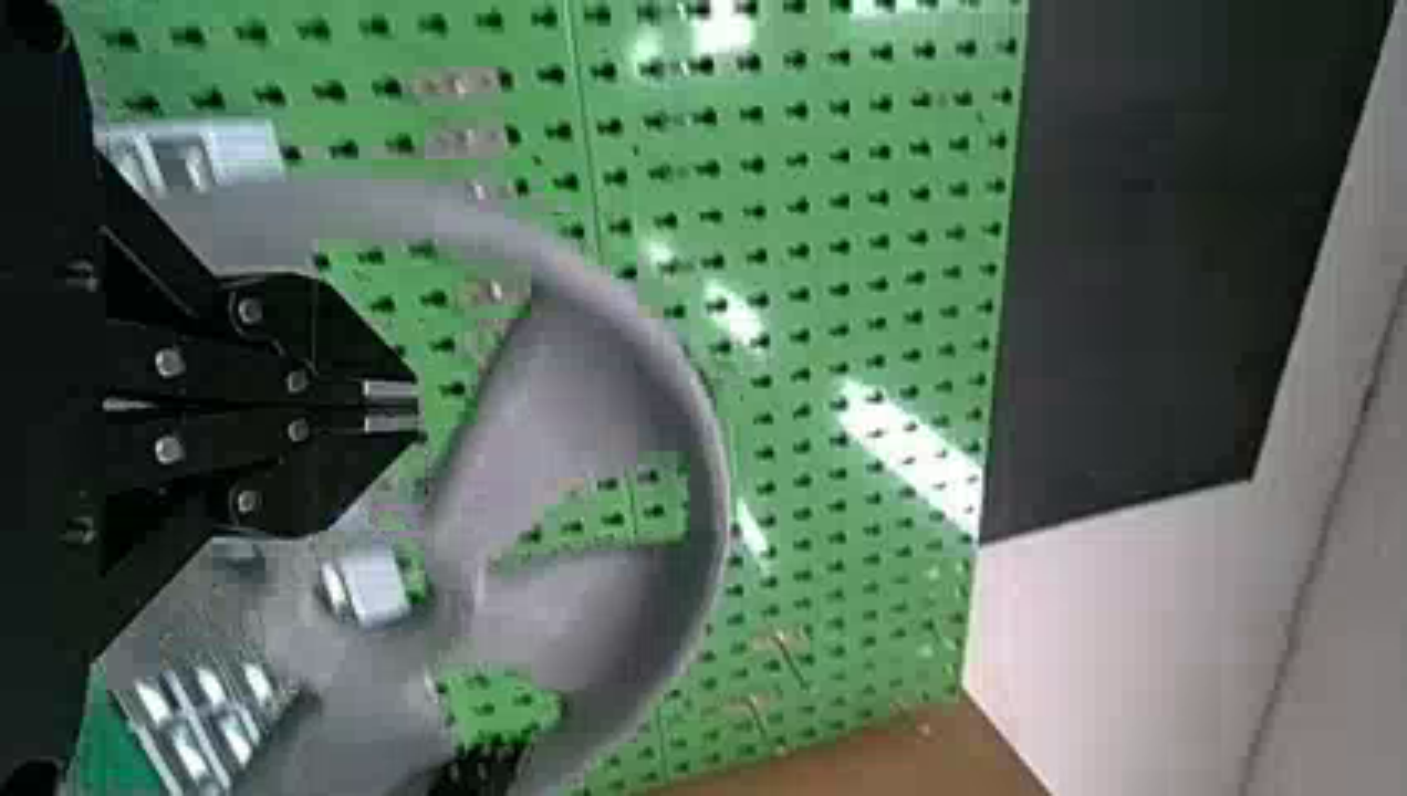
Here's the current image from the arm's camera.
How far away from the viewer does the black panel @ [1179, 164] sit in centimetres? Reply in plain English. Looking through the camera, the black panel @ [1179, 164] is about 97.2 cm away.
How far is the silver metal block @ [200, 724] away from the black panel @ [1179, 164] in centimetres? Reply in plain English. The silver metal block @ [200, 724] and the black panel @ [1179, 164] are 132.5 cm apart.
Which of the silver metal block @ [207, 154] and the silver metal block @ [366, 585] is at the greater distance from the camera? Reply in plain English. Between the silver metal block @ [207, 154] and the silver metal block @ [366, 585], the more distant from the lens is the silver metal block @ [366, 585].
